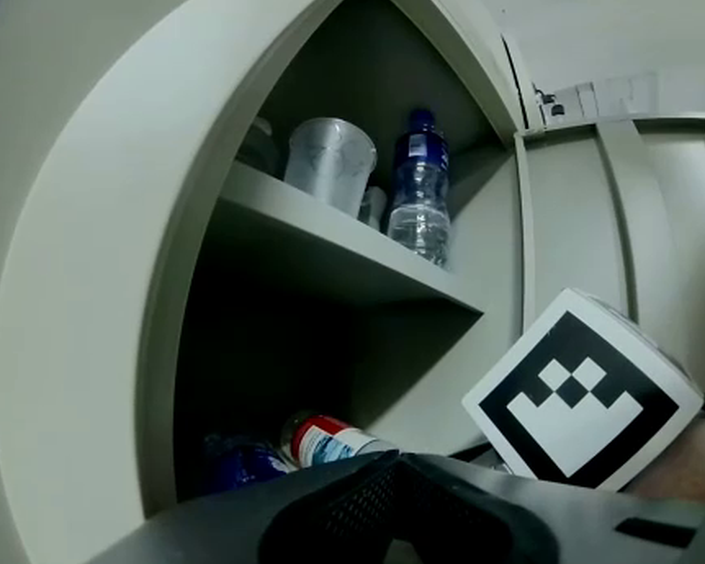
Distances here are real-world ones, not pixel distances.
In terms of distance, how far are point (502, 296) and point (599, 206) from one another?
138 mm

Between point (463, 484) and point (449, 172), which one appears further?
point (449, 172)

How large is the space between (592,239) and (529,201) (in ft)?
0.280

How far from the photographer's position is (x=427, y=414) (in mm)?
263

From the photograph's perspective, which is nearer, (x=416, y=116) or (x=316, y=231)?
(x=316, y=231)

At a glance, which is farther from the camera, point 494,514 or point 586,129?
point 586,129

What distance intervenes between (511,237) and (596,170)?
4.76 inches

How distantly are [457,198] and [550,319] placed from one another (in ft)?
0.968

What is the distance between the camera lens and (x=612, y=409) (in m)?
0.043

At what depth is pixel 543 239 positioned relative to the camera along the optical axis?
8.32 inches

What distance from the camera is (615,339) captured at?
5.0 cm

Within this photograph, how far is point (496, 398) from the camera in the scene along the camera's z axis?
0.077m

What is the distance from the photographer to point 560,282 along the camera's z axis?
7.39 inches

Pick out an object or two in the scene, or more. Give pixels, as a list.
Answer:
- water bottle [419, 211]
- clear plastic cup [331, 162]

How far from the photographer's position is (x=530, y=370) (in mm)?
71

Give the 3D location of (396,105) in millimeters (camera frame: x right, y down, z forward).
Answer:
(46, -224, 284)

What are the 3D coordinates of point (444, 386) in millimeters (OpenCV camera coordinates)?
(105, 122, 257)

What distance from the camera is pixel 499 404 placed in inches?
2.96
